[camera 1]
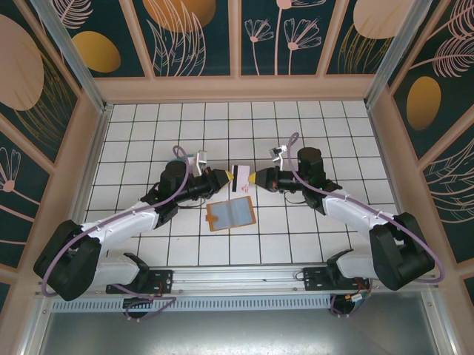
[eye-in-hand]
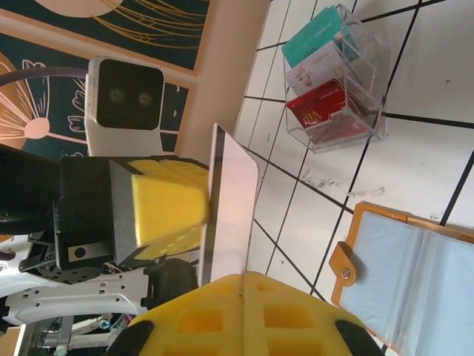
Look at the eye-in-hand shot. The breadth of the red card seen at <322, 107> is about 3.5 centimetres.
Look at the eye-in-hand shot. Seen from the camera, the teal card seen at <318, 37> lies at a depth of 30.0 centimetres.
